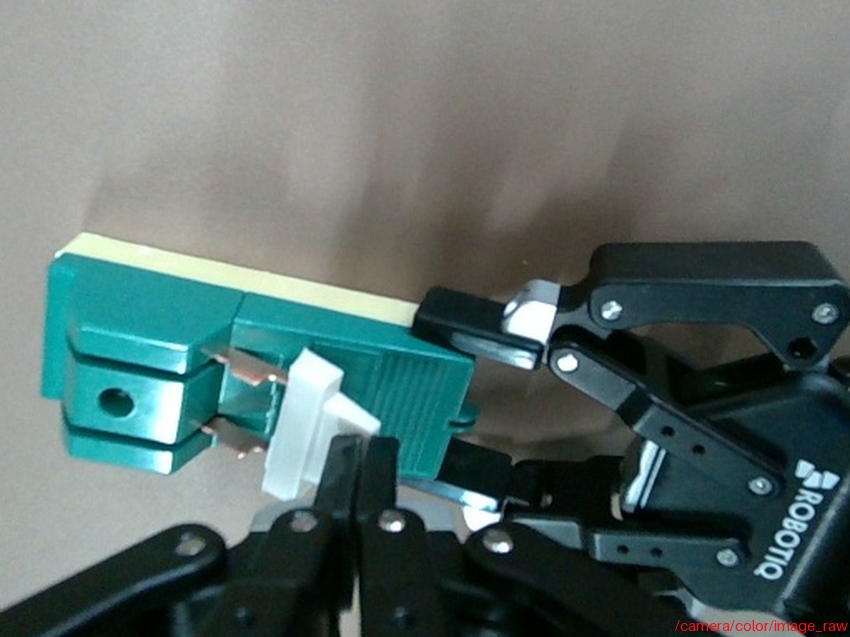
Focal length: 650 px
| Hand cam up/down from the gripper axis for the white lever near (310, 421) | up |
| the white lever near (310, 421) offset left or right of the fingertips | 13 mm to the left |
